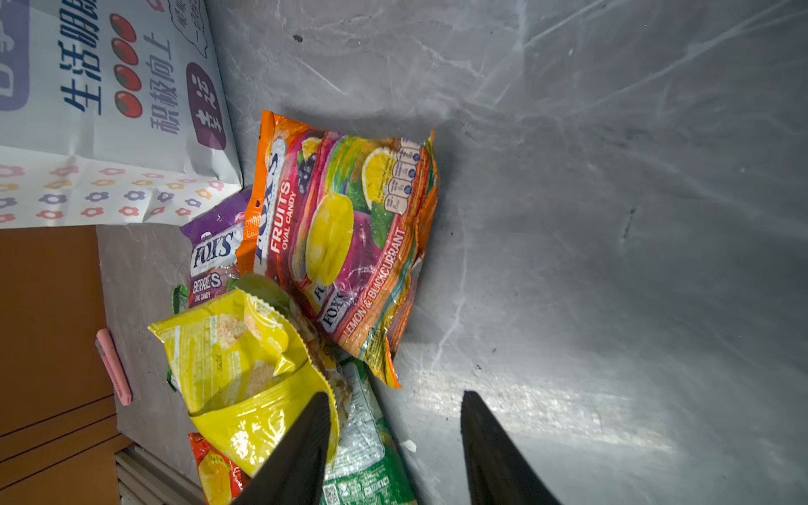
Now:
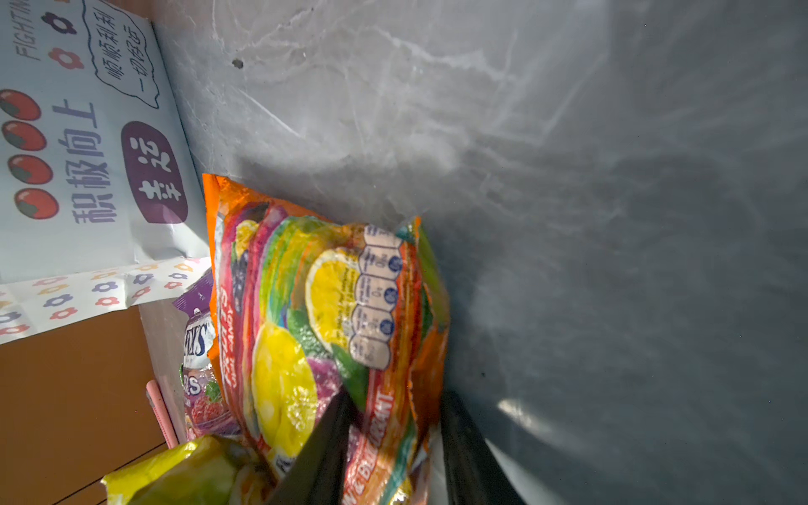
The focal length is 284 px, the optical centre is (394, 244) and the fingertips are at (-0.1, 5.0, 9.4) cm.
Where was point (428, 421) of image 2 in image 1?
[421, 250]
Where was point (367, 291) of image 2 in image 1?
[399, 170]
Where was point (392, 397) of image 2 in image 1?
[404, 232]
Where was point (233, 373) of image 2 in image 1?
[286, 239]
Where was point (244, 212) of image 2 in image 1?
[307, 134]
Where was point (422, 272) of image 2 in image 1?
[430, 162]
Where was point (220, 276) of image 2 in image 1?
[282, 175]
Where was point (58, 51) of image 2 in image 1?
out of view
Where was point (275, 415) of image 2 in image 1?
[321, 255]
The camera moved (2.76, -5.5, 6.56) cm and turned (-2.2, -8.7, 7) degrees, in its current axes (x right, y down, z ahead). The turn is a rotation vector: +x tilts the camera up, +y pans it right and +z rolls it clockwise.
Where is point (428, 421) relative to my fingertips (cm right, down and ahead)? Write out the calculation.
Match in image 1: (421, 250)
Lens distortion: small
Corrected for the turn = (421, 250) rotated by (2.2, 8.7, -7) degrees = (465, 233)
Disparity in y = 233 − 421 = -188 px
Pixels from centre = 233 − 244 = -11 px
Depth = (focal length × move down − pixels from centre × move ahead) ÷ disparity = (284 × (-5.5) − (-11) × 6.56) ÷ (-188) = (-1562 − (-72.16)) ÷ (-188) = -1489.84 ÷ (-188) = 7.9 cm
Right of the camera ≈ 1.0 cm
Down from the camera ≈ 4.6 cm
Offset = (right, down, depth) − fingertips = (1.0, 4.6, 7.9) − (-0.1, 5.0, 9.4) = (1.1, -0.4, -1.5) cm
Would the fingertips close on that exact spot? maybe
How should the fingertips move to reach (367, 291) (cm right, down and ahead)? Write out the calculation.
Match in image 1: (399, 170)
Lens distortion: small
Corrected for the turn = (399, 170) rotated by (2.2, 8.7, -7) degrees = (433, 155)
Disparity in y = 155 − 291 = -136 px
Pixels from centre = 155 − 244 = -89 px
Depth = (focal length × move down − pixels from centre × move ahead) ÷ disparity = (284 × (-5.5) − (-89) × 6.56) ÷ (-136) = (-1562 − (-583.84)) ÷ (-136) = -978.16 ÷ (-136) = 7.2 cm
Right of the camera = (x − centre x) × depth ÷ focal length = (367 − 394) × 7.2 ÷ 284 = -0.7 cm
Down from the camera = (y − centre y) × depth ÷ focal length = (291 − 244) × 7.2 ÷ 284 = 1.2 cm
Offset = (right, down, depth) − fingertips = (-0.7, 1.2, 7.2) − (-0.1, 5.0, 9.4) = (-0.6, -3.8, -2.2) cm
Would the fingertips close on that exact spot? no
